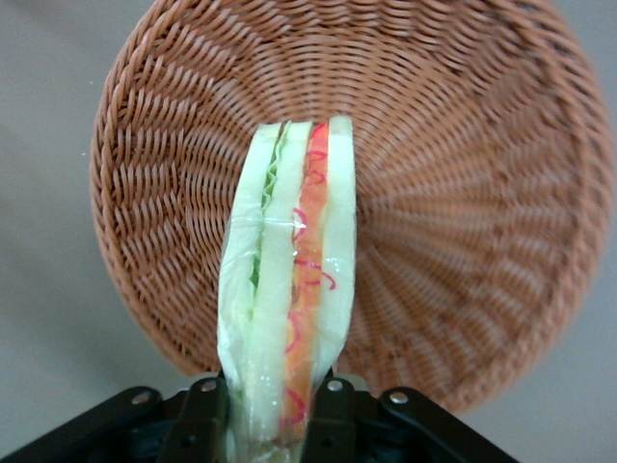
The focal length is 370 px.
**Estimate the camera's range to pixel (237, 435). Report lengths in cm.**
Around 11.9 centimeters.

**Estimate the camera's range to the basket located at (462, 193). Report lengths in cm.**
Around 23.7 centimeters.

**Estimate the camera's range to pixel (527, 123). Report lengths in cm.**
Around 20.4 centimeters.

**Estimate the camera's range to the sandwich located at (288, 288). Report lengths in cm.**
Around 13.9 centimeters.

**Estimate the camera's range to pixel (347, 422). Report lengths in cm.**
Around 9.3 centimeters.

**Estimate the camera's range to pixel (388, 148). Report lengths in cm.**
Around 23.8 centimeters.

